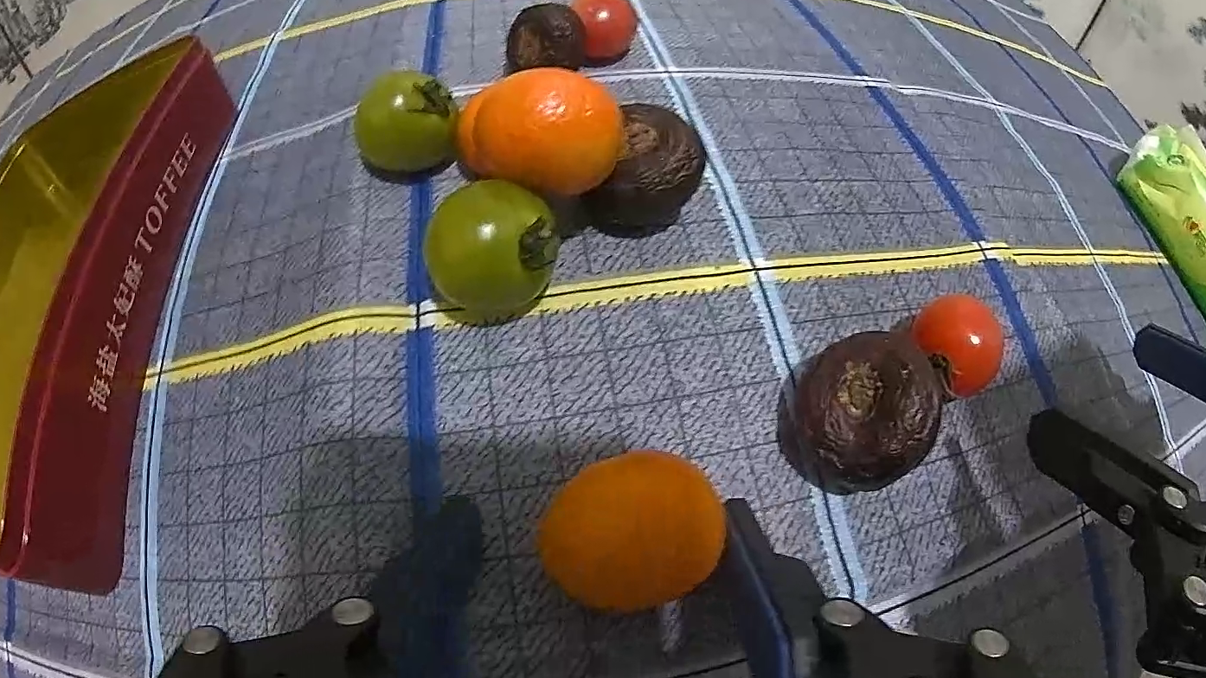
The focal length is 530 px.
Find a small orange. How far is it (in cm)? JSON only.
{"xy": [632, 529], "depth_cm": 9.6}
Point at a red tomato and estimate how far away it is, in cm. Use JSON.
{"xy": [959, 343], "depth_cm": 12.4}
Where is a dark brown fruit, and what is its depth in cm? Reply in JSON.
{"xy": [862, 412], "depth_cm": 11.6}
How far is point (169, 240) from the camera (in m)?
0.153
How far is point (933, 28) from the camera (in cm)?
25.9
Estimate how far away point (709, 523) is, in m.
0.097
